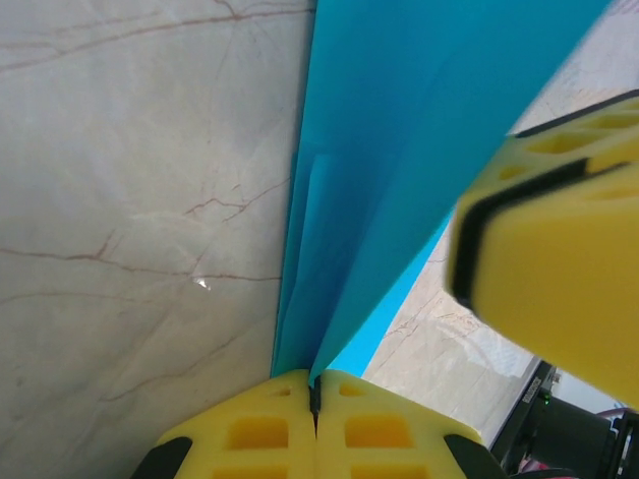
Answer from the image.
Is the camera more than 40 millimetres away from the folded layers at pixel [400, 148]? Return a boolean. -> True
Of the two, the surface at [549, 386] and the surface at [166, 415], which one is farther back? Answer in a sentence. -> The surface at [549, 386] is further away.
Which is the far one, the surface at [409, 380] or the surface at [397, 59]? Answer in a sentence. -> The surface at [409, 380] is deeper.
How far off is the surface at [531, 465] from whoever took this picture? Answer in a sentence. -> It's 371 millimetres away.
For this image, is the surface at [20, 430] less than 110 millimetres away from the camera? Return a boolean. -> True
